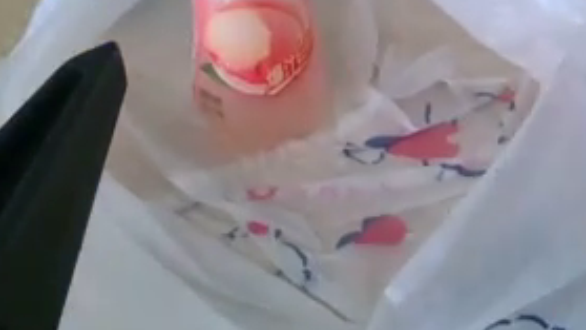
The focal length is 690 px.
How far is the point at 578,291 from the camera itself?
0.233m

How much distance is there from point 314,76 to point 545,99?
0.114 metres

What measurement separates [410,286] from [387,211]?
0.225ft

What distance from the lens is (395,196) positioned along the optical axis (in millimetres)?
317

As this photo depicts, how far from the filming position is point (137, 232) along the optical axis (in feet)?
0.953

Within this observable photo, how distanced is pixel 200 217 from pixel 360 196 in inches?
2.84

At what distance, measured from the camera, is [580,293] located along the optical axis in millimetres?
233

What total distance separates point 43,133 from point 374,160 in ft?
0.823

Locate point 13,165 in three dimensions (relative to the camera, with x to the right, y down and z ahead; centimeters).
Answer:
(-3.6, 0.0, 9.4)

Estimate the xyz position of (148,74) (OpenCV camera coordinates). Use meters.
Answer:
(-0.079, -0.050, 0.382)

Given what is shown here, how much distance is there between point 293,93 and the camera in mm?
329

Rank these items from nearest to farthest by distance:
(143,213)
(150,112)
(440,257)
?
(440,257) → (143,213) → (150,112)

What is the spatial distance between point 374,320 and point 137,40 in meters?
0.205

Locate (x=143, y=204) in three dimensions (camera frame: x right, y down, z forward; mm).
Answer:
(-65, 17, 313)

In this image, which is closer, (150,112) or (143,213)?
(143,213)

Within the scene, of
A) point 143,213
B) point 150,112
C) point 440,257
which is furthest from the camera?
point 150,112

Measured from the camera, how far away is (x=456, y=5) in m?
0.336

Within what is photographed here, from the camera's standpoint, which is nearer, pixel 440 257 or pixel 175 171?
pixel 440 257

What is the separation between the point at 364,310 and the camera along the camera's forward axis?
26.6cm

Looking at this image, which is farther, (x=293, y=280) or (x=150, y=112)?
(x=150, y=112)

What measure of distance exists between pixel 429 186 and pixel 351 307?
7.9 centimetres

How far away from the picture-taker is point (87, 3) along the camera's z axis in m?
0.309

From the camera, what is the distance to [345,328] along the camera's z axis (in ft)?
0.845
